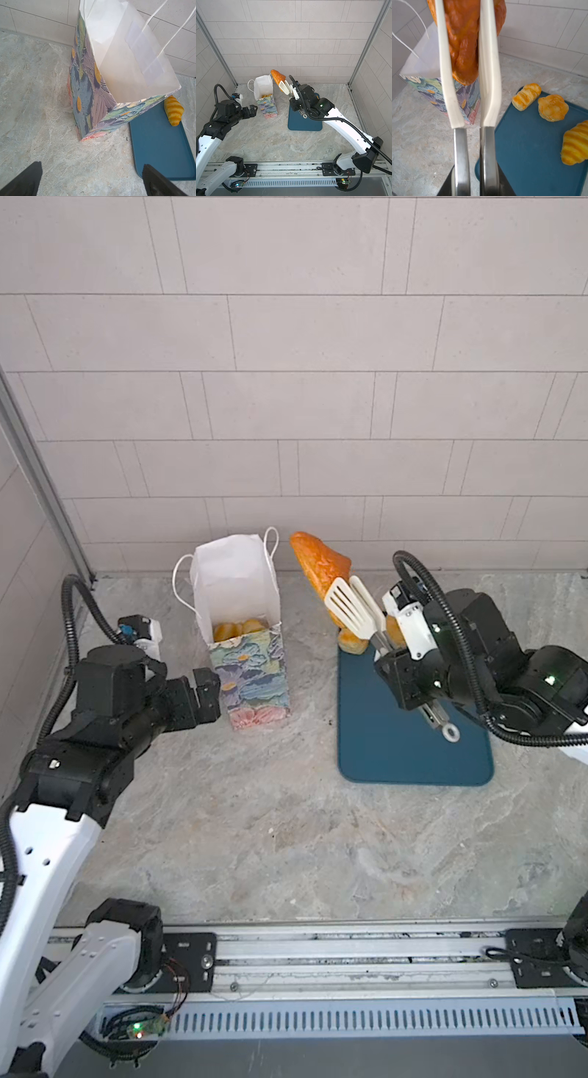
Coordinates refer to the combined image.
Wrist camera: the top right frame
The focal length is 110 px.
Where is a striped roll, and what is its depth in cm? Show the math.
Location: (526, 96)
Opposite edges: (514, 107), (538, 85)
Apparent size = √((538 - 514)² + (107 - 85)²) = 33 px
True size ≈ 11.5 cm
Depth = focal length · true size / apparent size = 110 · 11.5 / 33 = 38.3 cm
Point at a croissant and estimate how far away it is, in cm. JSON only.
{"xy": [579, 142], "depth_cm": 30.8}
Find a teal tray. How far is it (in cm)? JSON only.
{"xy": [526, 152], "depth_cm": 36.0}
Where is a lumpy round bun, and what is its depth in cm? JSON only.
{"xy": [553, 107], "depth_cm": 35.6}
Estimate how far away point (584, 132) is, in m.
0.32
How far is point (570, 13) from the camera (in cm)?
33.9
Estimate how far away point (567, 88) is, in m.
0.43
